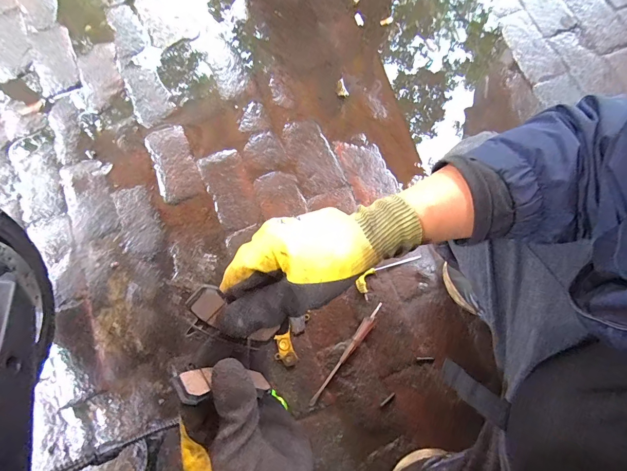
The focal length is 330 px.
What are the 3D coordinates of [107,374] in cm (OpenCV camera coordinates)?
(-41.0, 27.7, 66.4)

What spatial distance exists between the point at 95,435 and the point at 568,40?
136.5 cm

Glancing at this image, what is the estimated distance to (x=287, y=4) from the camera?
89.2 centimetres

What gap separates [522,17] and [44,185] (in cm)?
123.7

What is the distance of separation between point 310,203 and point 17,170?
68.5 centimetres

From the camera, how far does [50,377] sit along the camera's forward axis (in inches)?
25.71

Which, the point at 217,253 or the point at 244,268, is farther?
the point at 217,253

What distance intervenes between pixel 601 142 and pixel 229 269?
298 mm

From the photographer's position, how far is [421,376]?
0.652 meters

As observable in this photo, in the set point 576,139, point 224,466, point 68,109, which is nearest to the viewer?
point 224,466

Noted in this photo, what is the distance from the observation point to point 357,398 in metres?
0.640

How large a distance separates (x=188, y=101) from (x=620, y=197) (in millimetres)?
836

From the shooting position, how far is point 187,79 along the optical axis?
2.701 ft

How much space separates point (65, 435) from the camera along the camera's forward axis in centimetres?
63.6

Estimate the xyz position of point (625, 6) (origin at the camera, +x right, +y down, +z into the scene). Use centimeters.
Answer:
(78.1, -57.3, 83.4)

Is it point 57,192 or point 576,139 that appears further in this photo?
point 57,192

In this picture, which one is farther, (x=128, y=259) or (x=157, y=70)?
(x=157, y=70)

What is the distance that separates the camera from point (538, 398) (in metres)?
0.335

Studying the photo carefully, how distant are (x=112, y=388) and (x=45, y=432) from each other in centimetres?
14.0

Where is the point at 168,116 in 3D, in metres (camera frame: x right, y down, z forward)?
(-0.350, -0.287, 0.804)

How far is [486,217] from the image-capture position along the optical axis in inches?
11.12

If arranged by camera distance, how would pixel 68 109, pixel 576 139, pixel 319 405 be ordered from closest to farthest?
pixel 576 139 < pixel 319 405 < pixel 68 109

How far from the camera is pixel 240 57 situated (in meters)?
0.837
